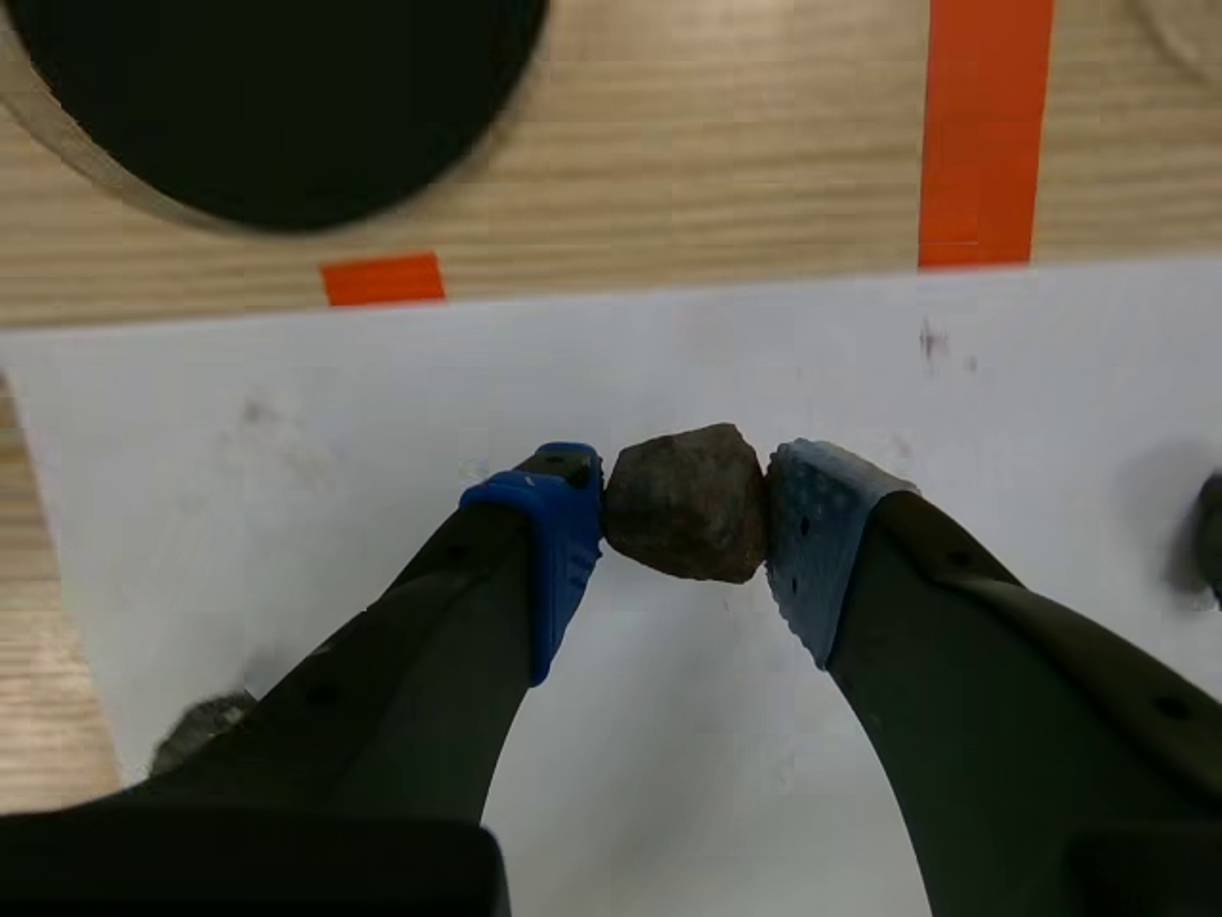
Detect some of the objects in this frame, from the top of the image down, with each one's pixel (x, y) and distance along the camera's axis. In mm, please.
orange tape strip: [988, 62]; 120 mm
orange tape strip: [417, 277]; 127 mm
white paper sheet: [220, 497]; 136 mm
dark rock: [688, 505]; 126 mm
dark rock: [205, 721]; 137 mm

